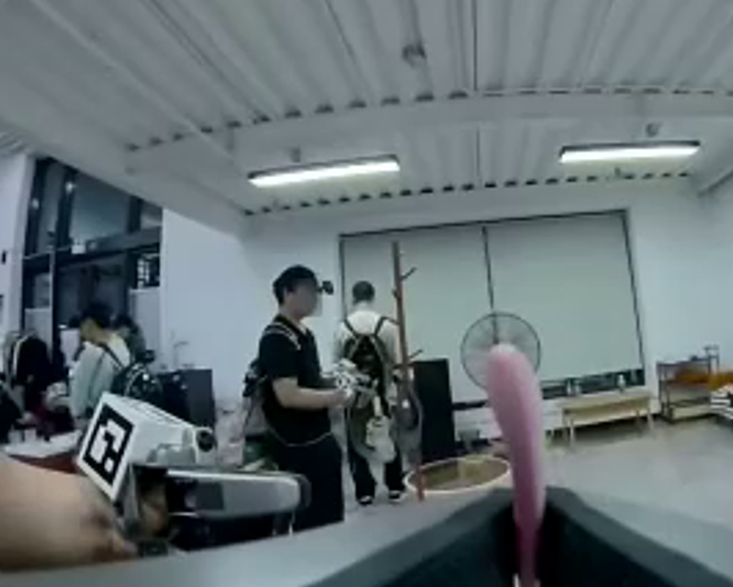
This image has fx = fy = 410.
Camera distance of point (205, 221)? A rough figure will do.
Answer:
That's 468 centimeters.
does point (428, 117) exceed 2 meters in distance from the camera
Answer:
Yes
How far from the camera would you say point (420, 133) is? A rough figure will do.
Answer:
It's 288 centimeters away.
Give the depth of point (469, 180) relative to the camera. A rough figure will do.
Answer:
About 432 centimeters from the camera.
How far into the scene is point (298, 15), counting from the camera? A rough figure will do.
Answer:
Estimated at 204 centimeters.
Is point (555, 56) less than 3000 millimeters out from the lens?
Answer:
Yes
